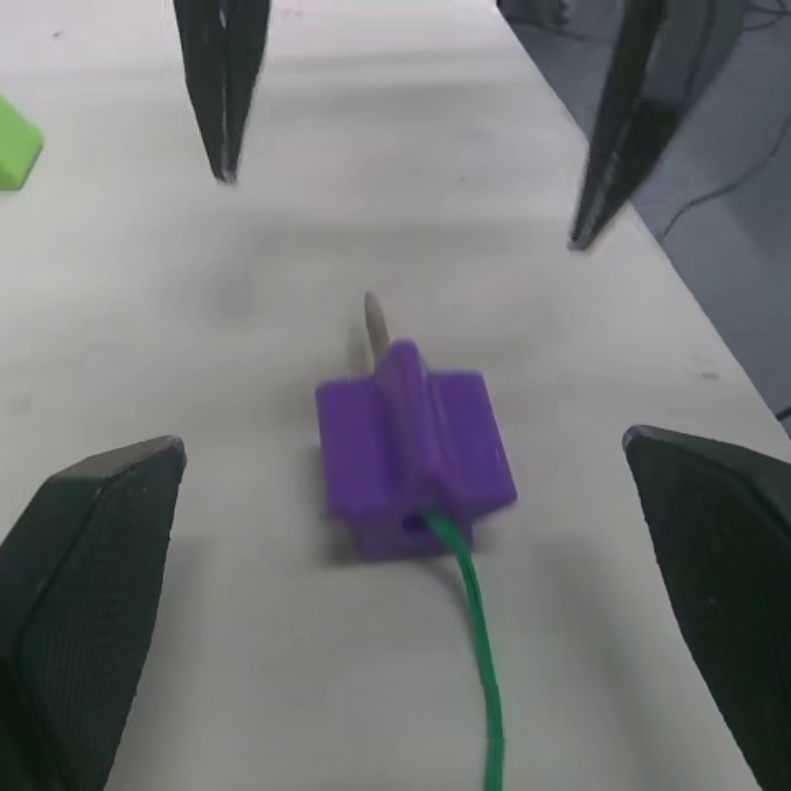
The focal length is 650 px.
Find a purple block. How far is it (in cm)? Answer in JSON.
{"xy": [411, 444], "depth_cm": 10.9}
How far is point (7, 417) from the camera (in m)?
0.15
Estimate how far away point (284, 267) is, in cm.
17.9
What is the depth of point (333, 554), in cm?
12.5
